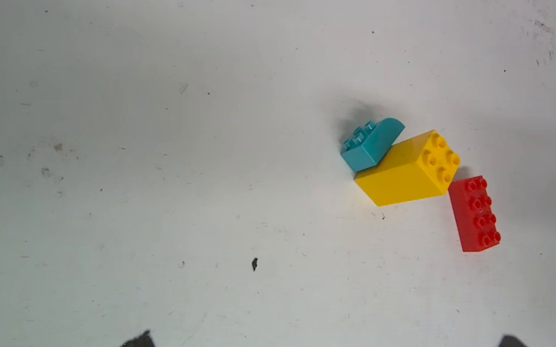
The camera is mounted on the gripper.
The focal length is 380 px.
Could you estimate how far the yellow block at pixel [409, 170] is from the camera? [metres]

The yellow block at pixel [409, 170] sits about 0.258 m away.

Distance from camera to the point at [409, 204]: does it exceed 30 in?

no

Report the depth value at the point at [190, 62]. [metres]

0.281 m or so.

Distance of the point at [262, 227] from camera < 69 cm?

yes

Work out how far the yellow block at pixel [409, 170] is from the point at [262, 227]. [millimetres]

roughly 112 mm

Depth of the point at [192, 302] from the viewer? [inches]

10.1 in, roughly.

